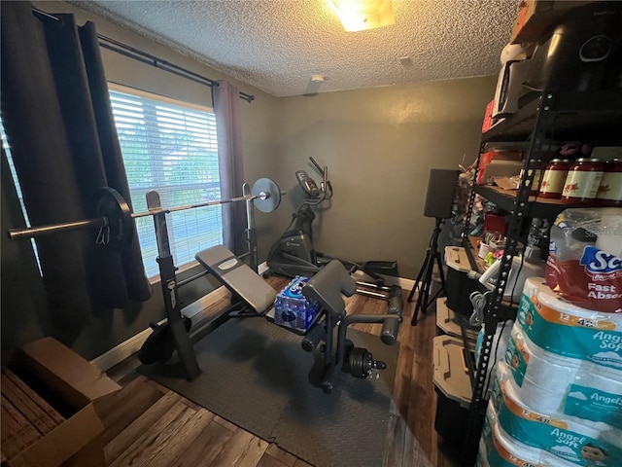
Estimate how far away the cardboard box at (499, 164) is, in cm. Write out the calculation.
Opposite edges: (476, 172), (522, 158)
Real size ≈ 28.3 cm
Size in the image = √((522 − 476)² + (172 − 158)²) = 48 px
Focal length ≈ 260 px
Distance = focal length × real size / size in the image = 260 × 28.3 / 48 = 153.3 cm
